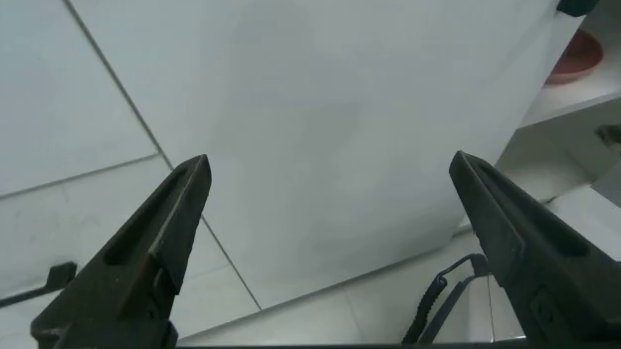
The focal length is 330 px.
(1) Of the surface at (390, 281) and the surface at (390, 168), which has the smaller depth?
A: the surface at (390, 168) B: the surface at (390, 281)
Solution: A: the surface at (390, 168)
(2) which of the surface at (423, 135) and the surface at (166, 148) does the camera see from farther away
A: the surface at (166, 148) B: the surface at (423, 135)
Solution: B: the surface at (423, 135)
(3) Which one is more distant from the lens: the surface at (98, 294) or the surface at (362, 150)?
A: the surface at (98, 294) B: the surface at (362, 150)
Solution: B: the surface at (362, 150)
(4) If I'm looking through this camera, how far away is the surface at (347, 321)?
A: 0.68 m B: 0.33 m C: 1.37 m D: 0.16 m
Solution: A: 0.68 m
